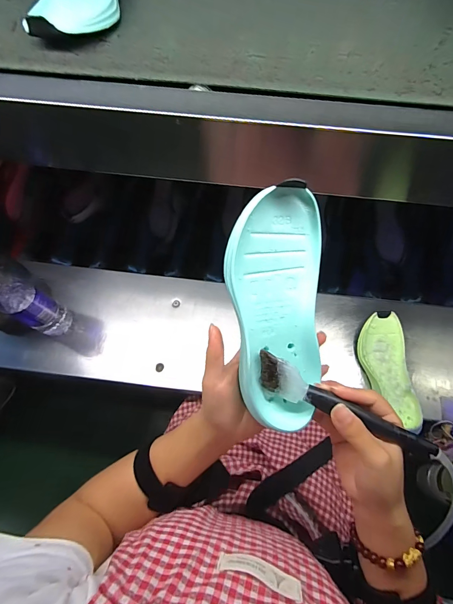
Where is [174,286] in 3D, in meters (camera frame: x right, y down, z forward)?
(-0.109, -0.036, 0.709)

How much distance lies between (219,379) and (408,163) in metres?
0.651

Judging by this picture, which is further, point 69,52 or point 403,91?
point 69,52

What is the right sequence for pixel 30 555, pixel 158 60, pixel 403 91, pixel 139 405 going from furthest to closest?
pixel 139 405
pixel 158 60
pixel 403 91
pixel 30 555

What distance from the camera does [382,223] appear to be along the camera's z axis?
75.0cm

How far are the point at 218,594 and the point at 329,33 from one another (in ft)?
1.885

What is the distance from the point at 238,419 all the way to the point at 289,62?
0.401 m

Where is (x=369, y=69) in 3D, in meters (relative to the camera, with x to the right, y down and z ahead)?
(0.167, -0.271, 0.341)

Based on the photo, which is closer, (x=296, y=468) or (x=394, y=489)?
(x=394, y=489)

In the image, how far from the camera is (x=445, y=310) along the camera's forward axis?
2.120 feet

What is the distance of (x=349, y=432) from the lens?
262 mm

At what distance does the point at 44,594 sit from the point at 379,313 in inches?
24.05

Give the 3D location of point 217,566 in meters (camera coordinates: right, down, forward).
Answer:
(-0.004, 0.200, 0.250)

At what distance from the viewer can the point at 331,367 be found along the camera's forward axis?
0.657 m

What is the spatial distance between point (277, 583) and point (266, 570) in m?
0.012

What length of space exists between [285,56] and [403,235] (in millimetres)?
556

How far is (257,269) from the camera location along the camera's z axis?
291 millimetres

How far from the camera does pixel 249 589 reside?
23.4 centimetres

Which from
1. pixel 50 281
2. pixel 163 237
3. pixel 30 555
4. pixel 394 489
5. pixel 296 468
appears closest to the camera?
pixel 30 555

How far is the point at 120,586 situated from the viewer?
0.213 m

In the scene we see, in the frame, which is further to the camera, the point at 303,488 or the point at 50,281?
the point at 50,281

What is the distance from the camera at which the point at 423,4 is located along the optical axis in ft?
1.281

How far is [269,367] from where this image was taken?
0.283m
